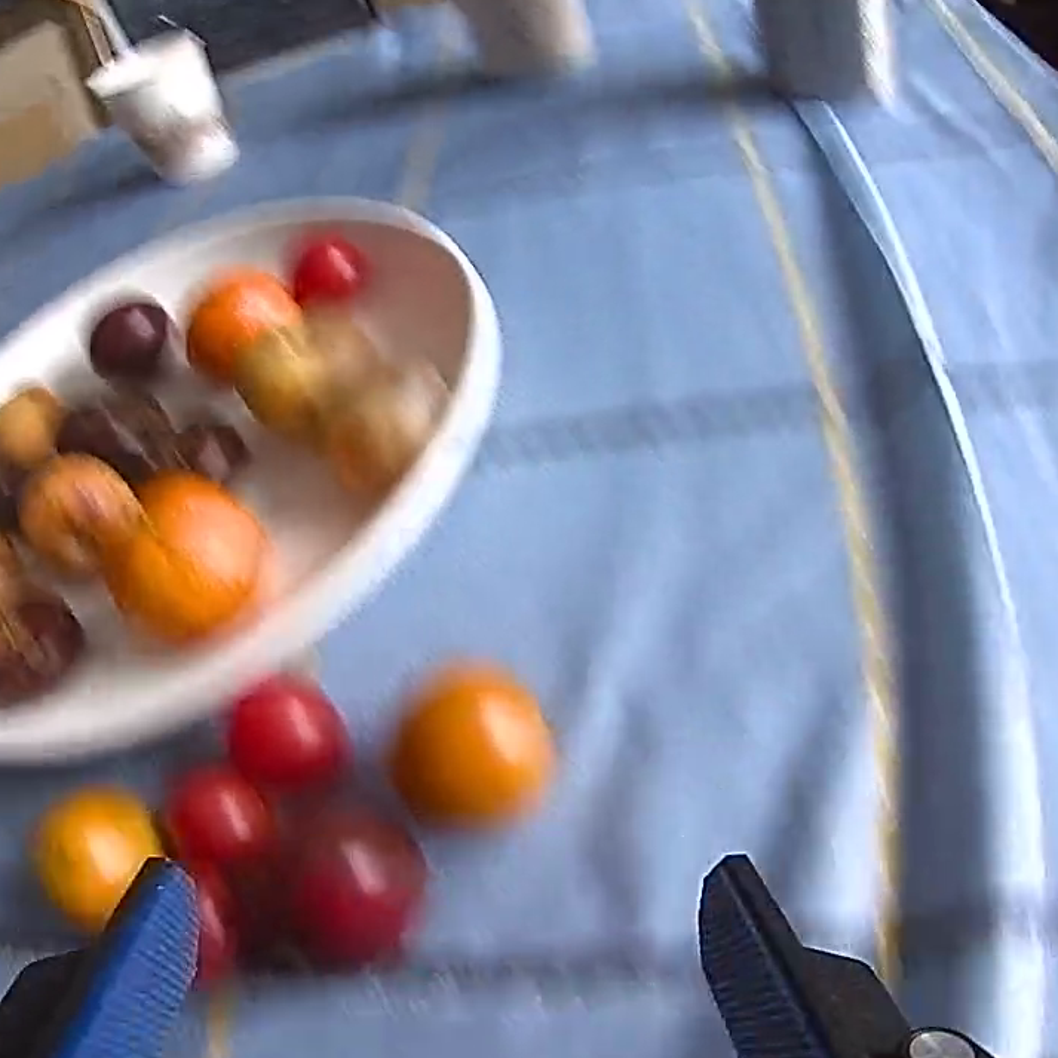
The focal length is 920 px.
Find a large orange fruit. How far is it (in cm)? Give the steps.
Position in the image: (187, 573)
Edge pixels: (150, 634), (223, 490)
Apparent size = √((223 - 150)² + (634 - 490)²) = 161 px
True size ≈ 4.5 cm
Distance from the camera = focal length × true size / apparent size = 920 × 4.5 / 161 = 25.7 cm
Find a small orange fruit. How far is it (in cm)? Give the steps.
Position in the image: (475, 741)
Edge pixels: (392, 744), (554, 744)
Apparent size = 554 - 392 = 162 px
True size ≈ 3.6 cm
Distance from the camera = focal length × true size / apparent size = 920 × 3.6 / 162 = 20.4 cm
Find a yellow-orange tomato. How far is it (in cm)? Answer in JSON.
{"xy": [95, 834], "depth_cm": 21.1}
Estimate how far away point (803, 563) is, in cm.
22.9
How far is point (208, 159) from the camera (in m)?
0.501
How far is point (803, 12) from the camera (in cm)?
32.0
